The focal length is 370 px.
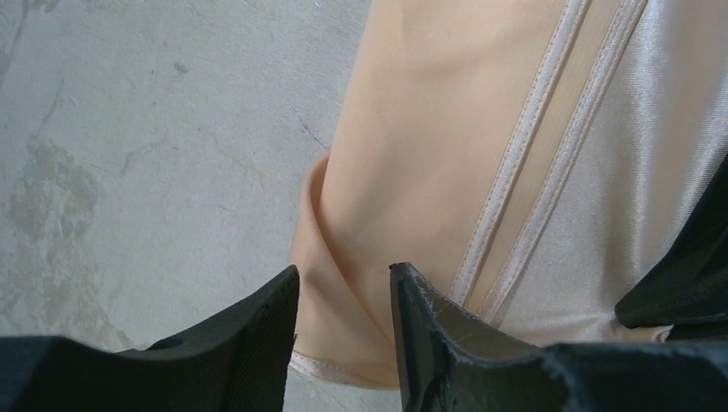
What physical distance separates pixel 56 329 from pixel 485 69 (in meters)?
0.318

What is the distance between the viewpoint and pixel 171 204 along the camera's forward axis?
217 millimetres

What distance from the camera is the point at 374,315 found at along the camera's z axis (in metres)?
0.164

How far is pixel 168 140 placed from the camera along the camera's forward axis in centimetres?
21.7

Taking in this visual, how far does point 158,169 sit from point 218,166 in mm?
45

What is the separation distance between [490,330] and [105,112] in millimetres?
262

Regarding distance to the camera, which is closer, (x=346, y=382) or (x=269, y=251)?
(x=346, y=382)

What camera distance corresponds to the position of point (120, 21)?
227 millimetres

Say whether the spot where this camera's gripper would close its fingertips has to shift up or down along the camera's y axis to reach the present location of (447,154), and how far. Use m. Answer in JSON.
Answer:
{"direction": "up", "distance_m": 0.048}

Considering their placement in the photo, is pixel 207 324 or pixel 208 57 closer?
pixel 207 324

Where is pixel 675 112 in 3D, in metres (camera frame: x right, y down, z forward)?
(0.114, -0.036, 0.136)

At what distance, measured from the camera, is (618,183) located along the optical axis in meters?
0.142

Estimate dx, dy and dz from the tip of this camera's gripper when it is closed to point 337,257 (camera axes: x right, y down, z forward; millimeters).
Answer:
(-6, -4, 18)

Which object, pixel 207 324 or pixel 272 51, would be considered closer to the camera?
pixel 207 324

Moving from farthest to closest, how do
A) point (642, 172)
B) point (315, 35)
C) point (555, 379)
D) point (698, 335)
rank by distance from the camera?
1. point (315, 35)
2. point (642, 172)
3. point (698, 335)
4. point (555, 379)

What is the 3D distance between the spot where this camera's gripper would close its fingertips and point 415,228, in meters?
0.035

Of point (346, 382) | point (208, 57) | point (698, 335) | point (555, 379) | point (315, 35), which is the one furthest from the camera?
point (208, 57)

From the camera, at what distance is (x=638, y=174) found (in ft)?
0.458

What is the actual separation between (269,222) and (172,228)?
0.223 ft

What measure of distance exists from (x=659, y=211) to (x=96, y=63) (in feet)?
1.038

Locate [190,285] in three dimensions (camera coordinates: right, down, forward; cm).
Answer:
(-10.5, 4.4, 21.4)

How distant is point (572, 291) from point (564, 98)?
7.7 cm

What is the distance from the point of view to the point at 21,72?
25.9 centimetres

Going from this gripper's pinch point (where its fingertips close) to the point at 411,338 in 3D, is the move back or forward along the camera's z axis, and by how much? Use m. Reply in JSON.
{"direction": "back", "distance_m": 0.028}

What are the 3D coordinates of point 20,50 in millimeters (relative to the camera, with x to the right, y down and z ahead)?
(-246, -112, 258)

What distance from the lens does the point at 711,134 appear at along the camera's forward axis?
0.133 metres

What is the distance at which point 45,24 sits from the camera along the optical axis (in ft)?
0.817
